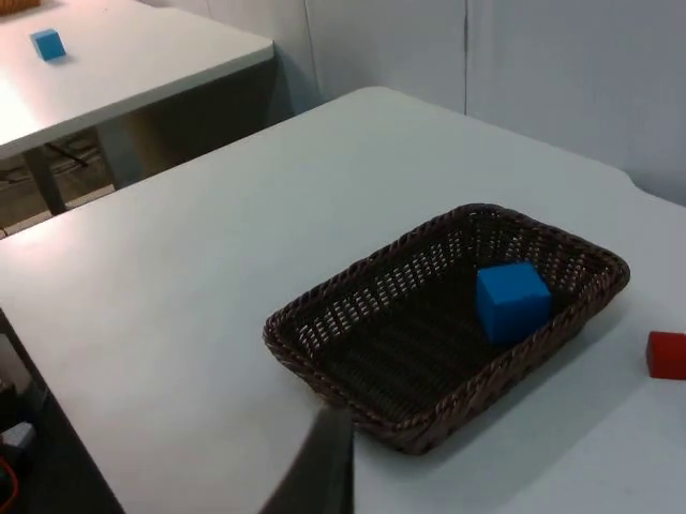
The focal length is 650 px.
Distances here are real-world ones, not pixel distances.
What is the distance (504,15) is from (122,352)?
0.633 meters

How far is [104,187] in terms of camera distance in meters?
2.486

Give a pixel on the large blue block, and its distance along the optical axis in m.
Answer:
(513, 301), 0.559 m

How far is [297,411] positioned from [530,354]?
203 millimetres

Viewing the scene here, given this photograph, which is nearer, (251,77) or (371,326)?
(371,326)

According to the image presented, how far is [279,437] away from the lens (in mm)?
552

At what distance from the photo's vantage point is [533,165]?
87.0cm

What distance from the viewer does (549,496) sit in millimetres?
483

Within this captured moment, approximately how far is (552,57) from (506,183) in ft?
0.553

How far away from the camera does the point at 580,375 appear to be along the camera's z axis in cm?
57.3

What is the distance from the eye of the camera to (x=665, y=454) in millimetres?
502

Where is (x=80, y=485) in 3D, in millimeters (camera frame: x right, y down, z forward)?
(-212, 171, 537)

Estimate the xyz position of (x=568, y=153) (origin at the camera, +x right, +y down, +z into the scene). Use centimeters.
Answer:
(30.4, -16.4, 88.2)

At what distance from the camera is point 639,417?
0.532 metres

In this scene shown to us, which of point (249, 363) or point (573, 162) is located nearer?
point (249, 363)

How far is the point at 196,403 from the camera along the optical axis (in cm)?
59.3

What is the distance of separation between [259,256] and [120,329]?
17.6cm

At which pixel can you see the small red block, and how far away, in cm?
[667, 354], 54.6 cm

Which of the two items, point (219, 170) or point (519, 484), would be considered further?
point (219, 170)
